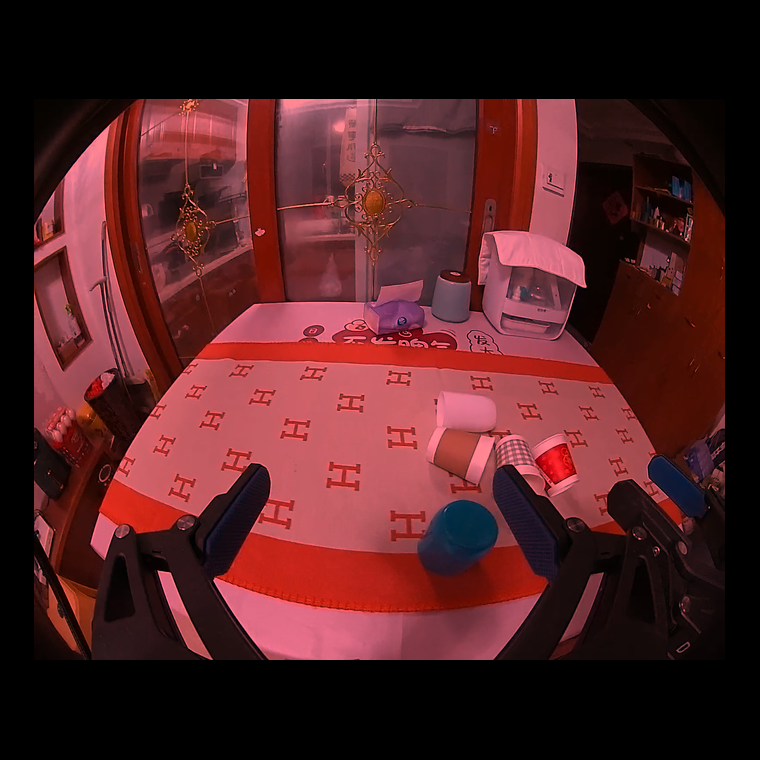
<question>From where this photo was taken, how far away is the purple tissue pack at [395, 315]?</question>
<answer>63.7 cm</answer>
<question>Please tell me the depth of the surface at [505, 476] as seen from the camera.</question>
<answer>9.9 cm</answer>
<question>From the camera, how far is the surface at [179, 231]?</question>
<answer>65.6 cm</answer>
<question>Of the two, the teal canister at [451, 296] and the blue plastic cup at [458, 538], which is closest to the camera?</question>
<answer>the blue plastic cup</answer>
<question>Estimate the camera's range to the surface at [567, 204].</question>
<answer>52.0 cm</answer>
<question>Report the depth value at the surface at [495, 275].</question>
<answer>62.3 cm</answer>
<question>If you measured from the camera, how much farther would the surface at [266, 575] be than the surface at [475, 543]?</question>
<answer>4.5 cm</answer>
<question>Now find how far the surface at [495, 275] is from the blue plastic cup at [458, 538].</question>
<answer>66.4 cm</answer>
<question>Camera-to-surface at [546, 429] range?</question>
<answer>42.0 cm</answer>
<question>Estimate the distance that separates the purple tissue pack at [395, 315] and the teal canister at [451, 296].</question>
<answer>17.6 cm</answer>
